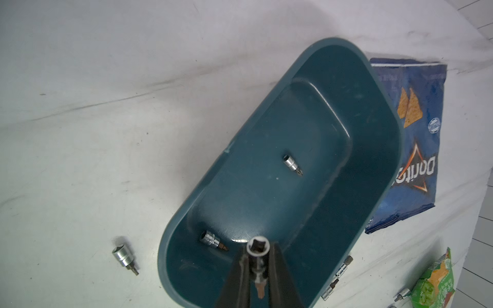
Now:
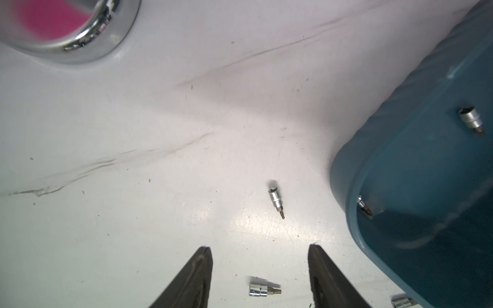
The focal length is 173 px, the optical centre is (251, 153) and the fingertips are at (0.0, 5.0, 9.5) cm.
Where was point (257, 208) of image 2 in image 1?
[102, 271]
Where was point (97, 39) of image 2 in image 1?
out of view
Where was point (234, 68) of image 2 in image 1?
[48, 122]
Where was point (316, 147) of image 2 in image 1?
[167, 197]
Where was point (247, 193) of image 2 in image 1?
[86, 257]
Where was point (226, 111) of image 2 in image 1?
[43, 170]
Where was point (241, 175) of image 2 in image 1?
[76, 239]
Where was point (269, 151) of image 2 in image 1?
[111, 207]
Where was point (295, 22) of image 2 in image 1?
[124, 79]
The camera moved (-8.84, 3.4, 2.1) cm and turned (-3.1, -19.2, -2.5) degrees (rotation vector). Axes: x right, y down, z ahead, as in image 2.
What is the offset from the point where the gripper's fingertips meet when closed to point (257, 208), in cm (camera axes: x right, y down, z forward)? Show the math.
Same point in image 1: (102, 271)
Lens distortion: small
Corrected for the turn = (102, 271) rotated by (3.1, 19.2, 2.5) degrees = (182, 234)
Shift in x = 182 - 257 = -75 px
Pixels from centre = 182 - 251 = -69 px
Depth = (focal length × move right - pixels from centre × move ahead) / shift = (173 × (-8.84) - (-69) × 2.1) / (-75) = (-1529.32 - (-144.9)) / (-75) = -1384.42 / (-75) = 18.5 cm
Right of the camera ≈ 0.6 cm
Down from the camera ≈ 5.5 cm
From the fingertips = (right, down, depth) - fingertips = (0.6, 5.5, 18.5) - (0.0, 5.0, 9.5) = (0.6, 0.5, 9.0) cm
Between the fingers? no
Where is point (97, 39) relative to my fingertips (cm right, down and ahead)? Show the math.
Same point in image 1: out of view, so can't triangulate
Estimated depth ≈ 14.0 cm
Right of the camera ≈ -12.5 cm
Down from the camera ≈ -8.7 cm
From the fingertips = (right, down, depth) - fingertips = (-12.5, -8.7, 14.0) - (0.0, 5.0, 9.5) = (-12.5, -13.7, 4.5) cm
Between the fingers? no
